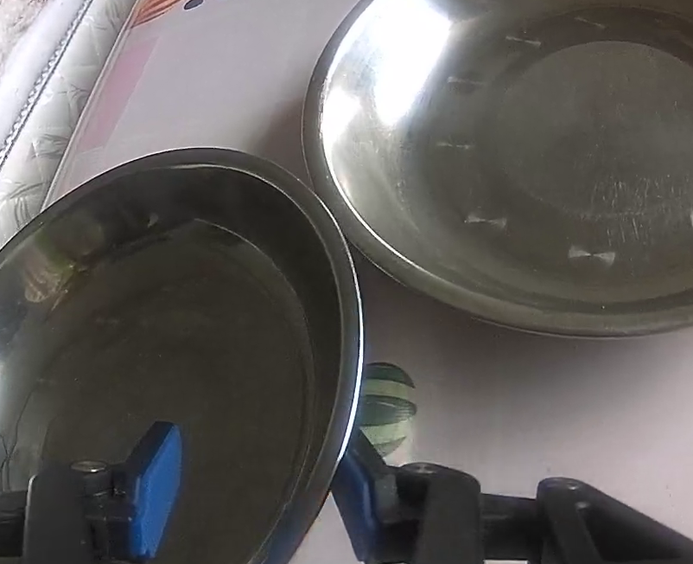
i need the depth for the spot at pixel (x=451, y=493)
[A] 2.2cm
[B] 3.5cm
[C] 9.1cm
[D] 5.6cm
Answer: C
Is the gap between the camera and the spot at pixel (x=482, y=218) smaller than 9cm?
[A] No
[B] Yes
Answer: A
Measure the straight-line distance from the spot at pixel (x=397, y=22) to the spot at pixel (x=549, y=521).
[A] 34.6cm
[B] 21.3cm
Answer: B
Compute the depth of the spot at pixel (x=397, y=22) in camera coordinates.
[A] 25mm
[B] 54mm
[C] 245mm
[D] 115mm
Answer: C
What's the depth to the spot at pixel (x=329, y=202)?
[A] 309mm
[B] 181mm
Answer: B
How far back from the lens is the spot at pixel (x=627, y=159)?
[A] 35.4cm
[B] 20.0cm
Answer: B
